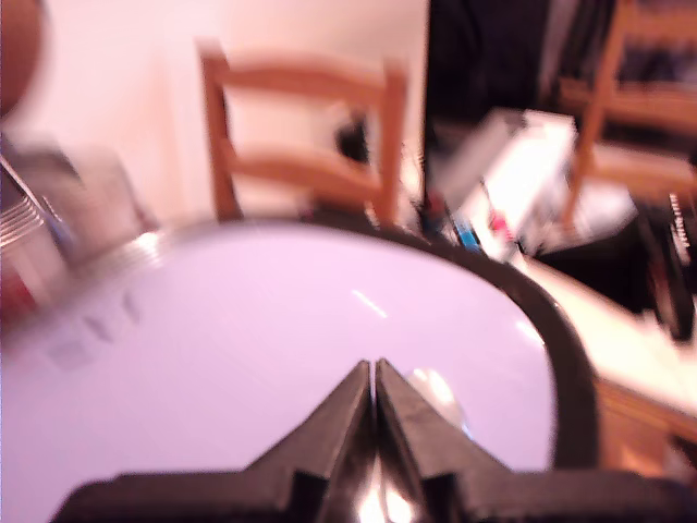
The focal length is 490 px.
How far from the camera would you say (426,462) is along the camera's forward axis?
0.080 metres

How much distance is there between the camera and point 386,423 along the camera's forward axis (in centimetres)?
10.5

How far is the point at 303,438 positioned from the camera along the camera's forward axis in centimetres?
9.0

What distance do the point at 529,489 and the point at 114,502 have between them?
0.045 m

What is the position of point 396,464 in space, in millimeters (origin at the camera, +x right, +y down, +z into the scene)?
(8, 39, 95)

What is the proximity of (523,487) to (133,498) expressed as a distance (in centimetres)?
4.3

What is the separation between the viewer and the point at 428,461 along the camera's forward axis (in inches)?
3.18

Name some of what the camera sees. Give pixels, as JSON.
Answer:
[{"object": "wooden chair", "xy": [304, 142]}]

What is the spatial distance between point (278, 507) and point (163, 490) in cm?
1.4

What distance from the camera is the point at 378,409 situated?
11.4cm

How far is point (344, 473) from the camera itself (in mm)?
86

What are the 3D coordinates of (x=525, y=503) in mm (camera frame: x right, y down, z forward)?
(18, 26, 52)

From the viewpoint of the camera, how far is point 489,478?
5.6 cm

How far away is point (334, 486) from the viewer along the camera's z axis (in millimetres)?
78

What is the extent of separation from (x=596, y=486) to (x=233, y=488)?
4.0 cm
